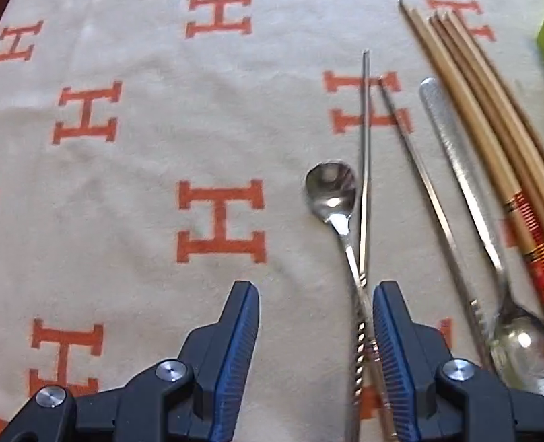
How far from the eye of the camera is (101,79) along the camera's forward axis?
24.6 cm

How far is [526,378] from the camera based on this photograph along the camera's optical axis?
0.169 metres

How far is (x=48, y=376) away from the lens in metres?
0.187

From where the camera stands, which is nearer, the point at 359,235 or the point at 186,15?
the point at 359,235

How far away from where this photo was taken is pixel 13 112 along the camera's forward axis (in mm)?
242

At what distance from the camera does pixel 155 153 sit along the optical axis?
0.742ft

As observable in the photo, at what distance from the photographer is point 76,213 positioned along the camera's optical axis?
0.710 ft

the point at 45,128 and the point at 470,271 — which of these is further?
the point at 45,128

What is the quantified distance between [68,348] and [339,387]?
0.138 metres

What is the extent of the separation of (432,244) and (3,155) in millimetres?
269

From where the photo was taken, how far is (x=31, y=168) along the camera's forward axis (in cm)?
22.7

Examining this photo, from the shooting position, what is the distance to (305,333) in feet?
0.628

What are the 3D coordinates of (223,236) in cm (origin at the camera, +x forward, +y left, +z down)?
(20.9, 2.4, 0.8)

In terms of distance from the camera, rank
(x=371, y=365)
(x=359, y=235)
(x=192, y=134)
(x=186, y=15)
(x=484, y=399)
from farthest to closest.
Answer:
(x=186, y=15) > (x=192, y=134) > (x=359, y=235) > (x=371, y=365) > (x=484, y=399)

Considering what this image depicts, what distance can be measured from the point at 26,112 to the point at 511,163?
1.025ft

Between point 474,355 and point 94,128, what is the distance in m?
0.248

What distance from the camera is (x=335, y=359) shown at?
7.34 inches

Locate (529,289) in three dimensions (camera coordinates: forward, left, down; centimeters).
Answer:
(19.0, -13.6, 4.0)

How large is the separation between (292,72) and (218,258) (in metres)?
0.119

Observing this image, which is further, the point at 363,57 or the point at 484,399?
the point at 363,57

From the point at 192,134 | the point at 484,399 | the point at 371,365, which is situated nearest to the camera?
the point at 484,399

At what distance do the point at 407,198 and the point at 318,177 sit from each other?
4.9 cm

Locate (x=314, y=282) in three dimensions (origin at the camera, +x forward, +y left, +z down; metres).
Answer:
(0.199, -0.020, 0.030)
